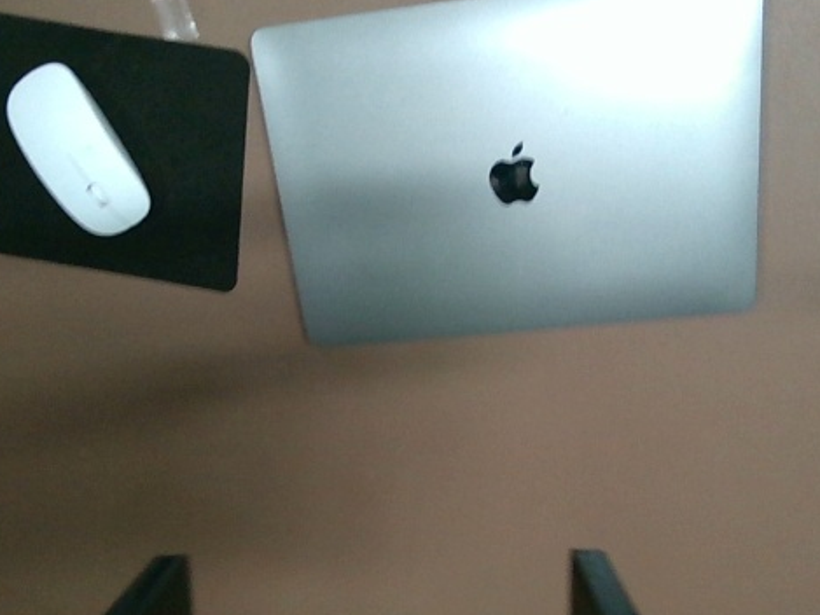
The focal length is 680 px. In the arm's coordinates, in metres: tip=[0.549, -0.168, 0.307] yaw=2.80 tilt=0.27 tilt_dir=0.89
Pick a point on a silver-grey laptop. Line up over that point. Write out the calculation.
Silver-grey laptop: pixel (523, 159)
Where the gripper would land: (453, 254)
Error right in the image ≈ 0.045 m
Error up in the image ≈ 0.061 m
Image right, in the arm's axes = (cos(yaw), sin(yaw)) = (cos(2.80), sin(2.80)) = (-0.942, 0.335)
Image up, in the arm's axes = (-sin(yaw), cos(yaw)) = (-0.335, -0.942)
Move = error right * image right + error up * image up = 0.045 * (-0.942, 0.335) + 0.061 * (-0.335, -0.942) = (-0.063, -0.042) m
New position = tip + move = (0.549, -0.168) + (-0.063, -0.042) = (0.486, -0.210) m
Length of the move = sqrt((-0.063)^2 + (-0.042)^2) = 0.076 m
Lined up before moving (within 0.02 m)? 0.076 >= 0.02, so no
